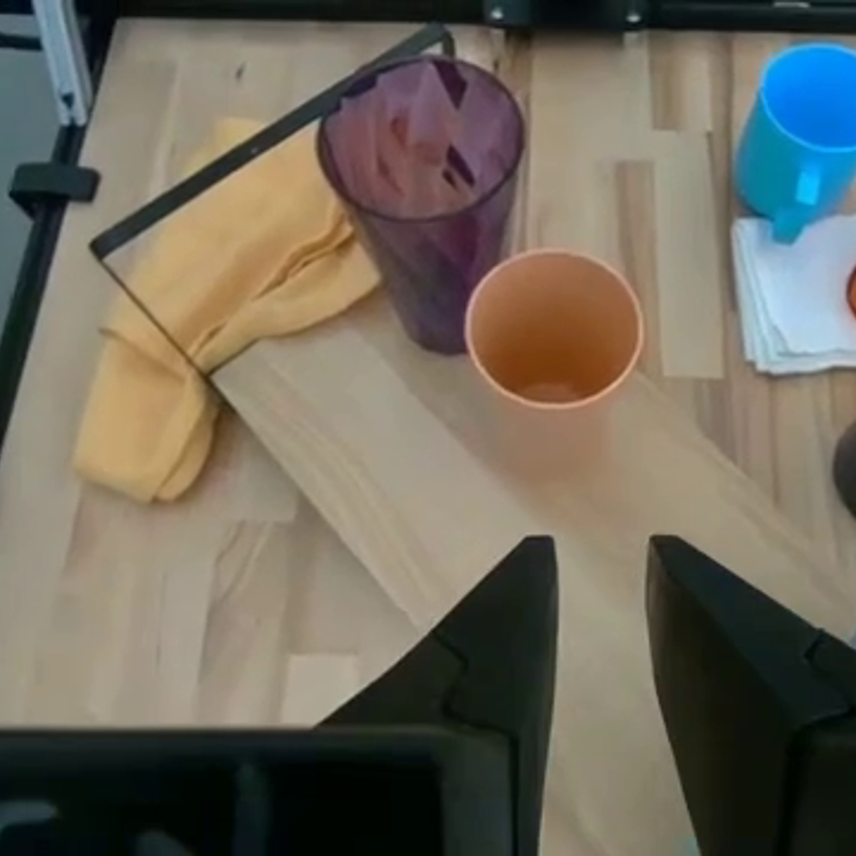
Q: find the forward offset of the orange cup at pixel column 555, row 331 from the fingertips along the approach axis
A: 30.5 centimeters
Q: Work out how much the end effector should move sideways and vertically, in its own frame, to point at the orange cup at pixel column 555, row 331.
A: 0.2 centimeters to the left, 3.7 centimeters down
